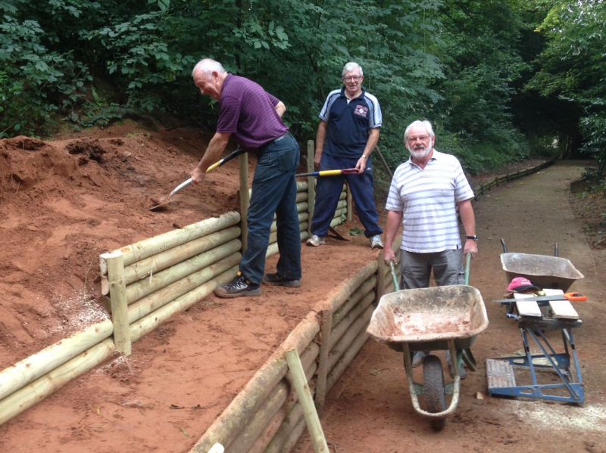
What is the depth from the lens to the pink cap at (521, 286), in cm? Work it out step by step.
Edges: (507, 289), (539, 289)
Real size across the line of sight ≈ 26.1 cm
Size in the image = 539 - 507 = 32 px
Focal length ≈ 600 px
Distance = focal length * real size / size in the image = 600 * 26.1 / 32 = 489.4 cm
